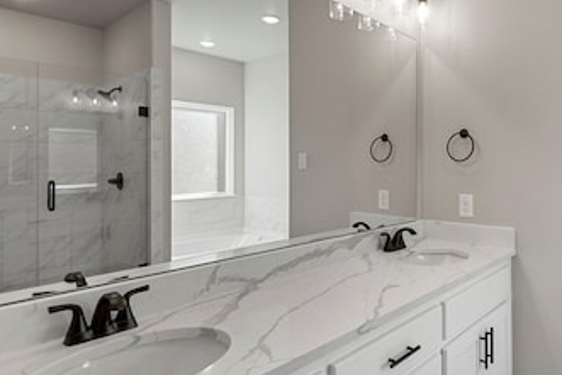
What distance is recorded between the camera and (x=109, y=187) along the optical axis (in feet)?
4.41

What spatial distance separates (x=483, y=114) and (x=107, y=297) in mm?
1767

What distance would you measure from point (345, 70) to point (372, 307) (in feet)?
3.89

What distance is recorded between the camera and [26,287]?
123 cm

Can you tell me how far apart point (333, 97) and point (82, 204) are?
1115 millimetres

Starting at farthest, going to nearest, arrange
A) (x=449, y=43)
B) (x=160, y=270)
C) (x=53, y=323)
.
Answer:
1. (x=449, y=43)
2. (x=160, y=270)
3. (x=53, y=323)

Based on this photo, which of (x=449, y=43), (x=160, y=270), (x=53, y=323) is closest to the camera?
(x=53, y=323)

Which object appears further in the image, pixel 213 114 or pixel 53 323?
pixel 213 114

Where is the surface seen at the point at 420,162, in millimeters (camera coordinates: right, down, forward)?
(801, -145, 2310)

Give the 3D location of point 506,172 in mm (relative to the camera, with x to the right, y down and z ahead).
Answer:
(1114, -73, 1914)

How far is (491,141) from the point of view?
6.45 ft

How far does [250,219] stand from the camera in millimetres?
1655

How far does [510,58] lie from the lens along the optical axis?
73.8 inches

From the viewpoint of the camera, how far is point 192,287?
141 centimetres

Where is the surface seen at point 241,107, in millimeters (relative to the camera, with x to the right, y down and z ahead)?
(-123, -300, 1637)

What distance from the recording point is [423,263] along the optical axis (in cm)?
197

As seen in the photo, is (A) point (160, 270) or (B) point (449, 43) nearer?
(A) point (160, 270)

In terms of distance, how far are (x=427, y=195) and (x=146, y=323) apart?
62.4 inches

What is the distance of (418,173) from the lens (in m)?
2.31

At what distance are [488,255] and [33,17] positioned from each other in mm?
1816

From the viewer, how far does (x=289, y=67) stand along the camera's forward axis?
178cm

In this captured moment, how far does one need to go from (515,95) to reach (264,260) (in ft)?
4.59

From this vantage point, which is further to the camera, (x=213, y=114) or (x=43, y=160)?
(x=213, y=114)
